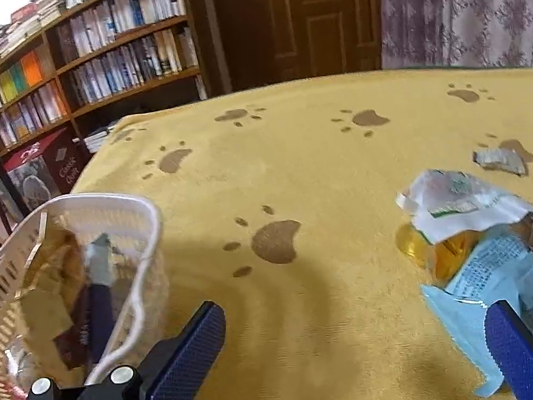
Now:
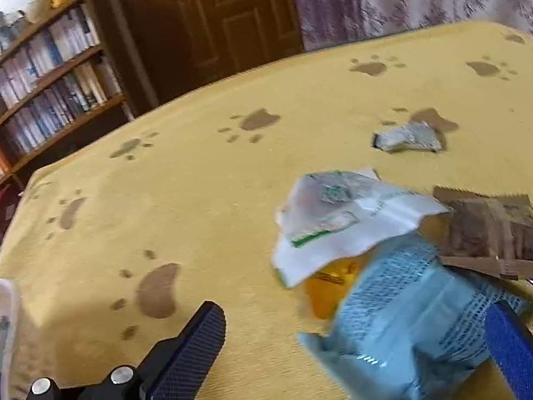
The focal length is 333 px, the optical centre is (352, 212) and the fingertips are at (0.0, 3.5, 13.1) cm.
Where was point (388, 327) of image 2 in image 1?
[500, 281]
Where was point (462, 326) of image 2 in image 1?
out of view
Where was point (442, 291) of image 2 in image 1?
out of view
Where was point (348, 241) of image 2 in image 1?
[474, 220]
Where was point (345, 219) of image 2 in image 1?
[469, 206]
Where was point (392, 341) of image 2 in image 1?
[504, 291]
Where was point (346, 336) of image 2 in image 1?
[468, 286]
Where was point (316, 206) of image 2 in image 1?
[445, 193]
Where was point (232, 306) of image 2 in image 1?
[352, 264]
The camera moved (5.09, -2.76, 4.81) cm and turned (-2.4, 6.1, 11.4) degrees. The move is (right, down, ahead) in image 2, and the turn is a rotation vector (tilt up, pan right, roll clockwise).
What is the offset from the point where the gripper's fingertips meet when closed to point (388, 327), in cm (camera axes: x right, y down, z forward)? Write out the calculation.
Same point in image 1: (500, 281)
Lens distortion: large, but it has little effect on this depth
Corrected for the turn = (500, 281) rotated by (2.4, -6.1, -11.4) degrees = (467, 238)
Disparity in y = 238 − 327 = -89 px
Pixels from centre = 238 − 212 = 26 px
Depth = (focal length × move down − pixels from centre × move ahead) / disparity = (333 × (-2.76) − 26 × 4.81) / (-89) = (-919.08 − 125.06) / (-89) = -1044.14 / (-89) = 11.7 cm
Right of the camera ≈ 1.3 cm
Down from the camera ≈ 4.2 cm
Offset = (right, down, depth) − fingertips = (1.3, 4.2, 11.7) − (0.0, 3.5, 13.1) = (1.3, 0.7, -1.4) cm
Would the fingertips close on that exact spot? yes
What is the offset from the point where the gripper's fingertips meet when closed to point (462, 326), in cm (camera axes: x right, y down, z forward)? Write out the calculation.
Same point in image 1: out of view, so can't triangulate
Depth by eye ≈ 12.1 cm
Right of the camera ≈ 4.3 cm
Down from the camera ≈ 4.5 cm
Offset = (right, down, depth) − fingertips = (4.3, 4.5, 12.1) − (0.0, 3.5, 13.1) = (4.3, 1.0, -1.0) cm
Would the fingertips close on that exact spot? maybe
